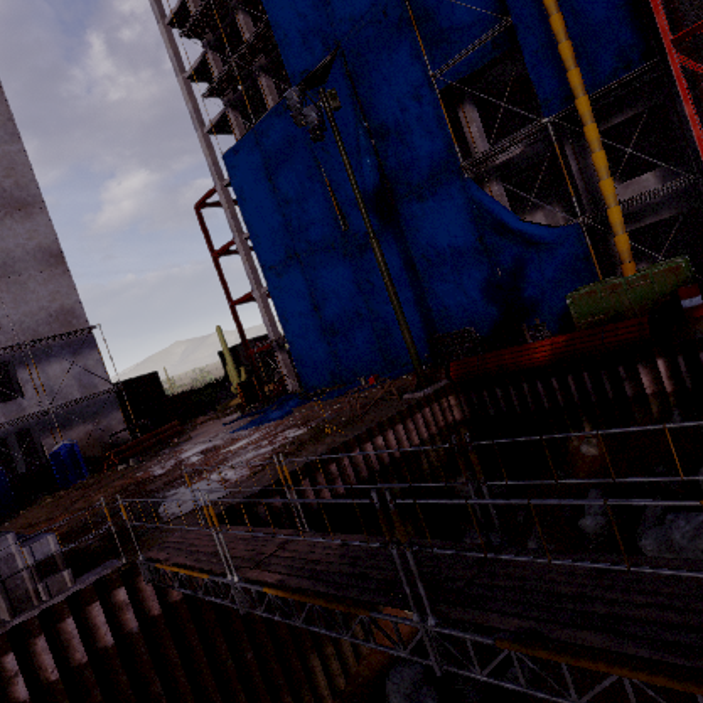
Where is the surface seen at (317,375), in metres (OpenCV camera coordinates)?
(-1.98, 1.39, 33.62)

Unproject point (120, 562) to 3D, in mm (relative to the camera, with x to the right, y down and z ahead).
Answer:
(-4777, 4370, 11567)

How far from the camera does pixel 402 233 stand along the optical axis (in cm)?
2599

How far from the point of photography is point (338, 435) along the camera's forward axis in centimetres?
1717

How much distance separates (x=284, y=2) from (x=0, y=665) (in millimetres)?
29156

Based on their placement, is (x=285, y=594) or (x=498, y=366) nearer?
(x=285, y=594)

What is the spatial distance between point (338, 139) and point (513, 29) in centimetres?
847

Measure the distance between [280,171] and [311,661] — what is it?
988 inches

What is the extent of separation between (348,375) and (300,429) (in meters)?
10.9

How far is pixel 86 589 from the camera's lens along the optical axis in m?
10.9

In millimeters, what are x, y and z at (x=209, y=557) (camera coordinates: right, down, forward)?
(-2485, 3638, 9806)

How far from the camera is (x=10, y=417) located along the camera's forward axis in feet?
102

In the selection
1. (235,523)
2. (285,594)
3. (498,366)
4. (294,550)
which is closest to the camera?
(285,594)

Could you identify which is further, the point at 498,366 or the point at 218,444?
the point at 218,444

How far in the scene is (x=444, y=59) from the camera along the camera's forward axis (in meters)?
22.4

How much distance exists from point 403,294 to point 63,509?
17.8m

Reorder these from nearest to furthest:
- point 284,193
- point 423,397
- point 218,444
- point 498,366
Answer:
point 498,366 < point 423,397 < point 218,444 < point 284,193

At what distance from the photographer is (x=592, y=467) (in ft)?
49.6

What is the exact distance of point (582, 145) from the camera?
20.9m

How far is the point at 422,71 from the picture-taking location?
22785mm

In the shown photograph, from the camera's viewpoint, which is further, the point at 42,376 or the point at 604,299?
the point at 42,376

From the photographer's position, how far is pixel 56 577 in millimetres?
11012

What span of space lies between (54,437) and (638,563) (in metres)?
33.7
